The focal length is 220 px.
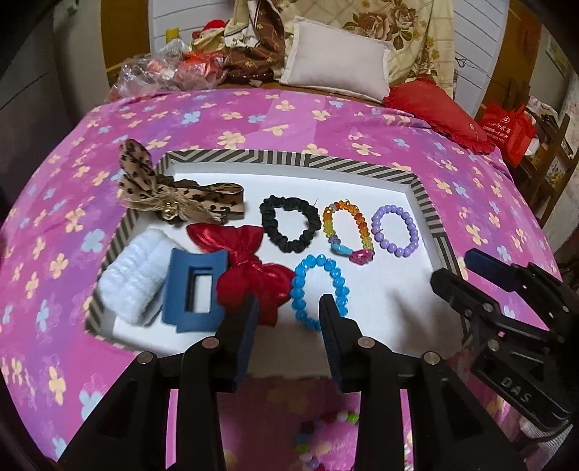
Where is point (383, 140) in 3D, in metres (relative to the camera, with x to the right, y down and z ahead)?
(0.182, -0.202, 0.375)

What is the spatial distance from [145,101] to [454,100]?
4.431 ft

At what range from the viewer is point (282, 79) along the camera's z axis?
63.0cm

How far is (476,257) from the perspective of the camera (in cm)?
13.1

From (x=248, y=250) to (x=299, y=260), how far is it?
0.048 m

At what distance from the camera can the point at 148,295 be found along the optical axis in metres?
0.141

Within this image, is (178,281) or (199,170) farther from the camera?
(199,170)

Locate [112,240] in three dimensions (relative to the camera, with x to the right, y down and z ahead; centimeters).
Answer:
(-15.9, -0.3, 15.4)

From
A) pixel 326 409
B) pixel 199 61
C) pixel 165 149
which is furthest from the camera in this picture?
pixel 199 61

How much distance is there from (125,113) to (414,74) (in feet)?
3.505

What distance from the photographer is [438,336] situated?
0.168m

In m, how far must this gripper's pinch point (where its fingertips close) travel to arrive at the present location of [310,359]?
0.063

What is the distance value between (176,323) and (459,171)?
1.806 feet

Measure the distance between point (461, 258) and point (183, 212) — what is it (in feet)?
1.088

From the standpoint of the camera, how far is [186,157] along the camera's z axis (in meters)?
0.242

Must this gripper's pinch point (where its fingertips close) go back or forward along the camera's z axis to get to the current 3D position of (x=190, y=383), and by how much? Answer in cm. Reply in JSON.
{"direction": "back", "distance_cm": 7.6}

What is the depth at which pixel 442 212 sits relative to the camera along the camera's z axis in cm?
27.5

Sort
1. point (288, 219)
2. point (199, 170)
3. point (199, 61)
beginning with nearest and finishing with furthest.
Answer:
point (288, 219) → point (199, 170) → point (199, 61)

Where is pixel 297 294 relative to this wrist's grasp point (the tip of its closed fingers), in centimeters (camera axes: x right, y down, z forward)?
(0.7, 0.7, 4.7)

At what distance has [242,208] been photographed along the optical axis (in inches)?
8.48

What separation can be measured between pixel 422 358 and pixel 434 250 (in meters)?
0.194

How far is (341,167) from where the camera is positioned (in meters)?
0.256

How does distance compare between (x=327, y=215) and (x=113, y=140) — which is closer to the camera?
(x=327, y=215)

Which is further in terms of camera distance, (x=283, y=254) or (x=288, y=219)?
(x=288, y=219)

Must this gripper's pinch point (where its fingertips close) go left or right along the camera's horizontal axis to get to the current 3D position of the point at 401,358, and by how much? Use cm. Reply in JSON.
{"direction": "right", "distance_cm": 4.1}

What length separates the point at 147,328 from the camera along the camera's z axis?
15.1 centimetres

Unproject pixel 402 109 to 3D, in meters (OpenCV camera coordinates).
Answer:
(0.361, -0.429, 0.553)
